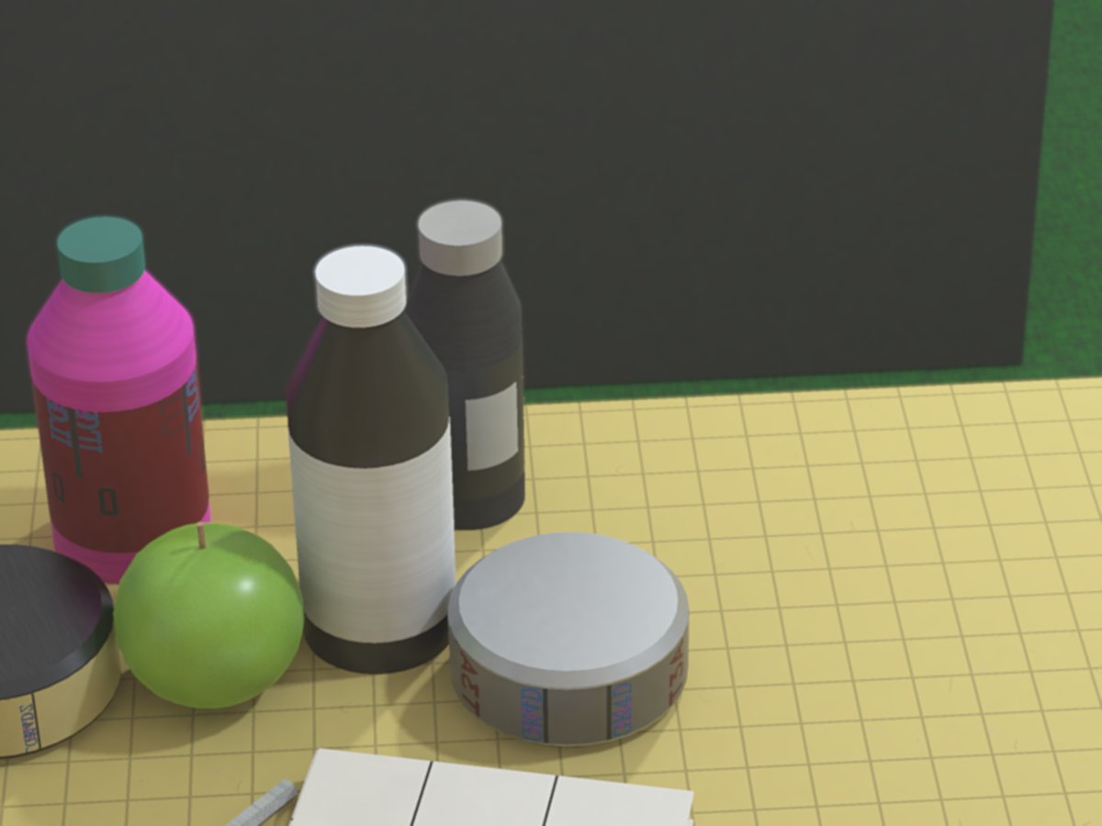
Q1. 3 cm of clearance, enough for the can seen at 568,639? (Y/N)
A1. N

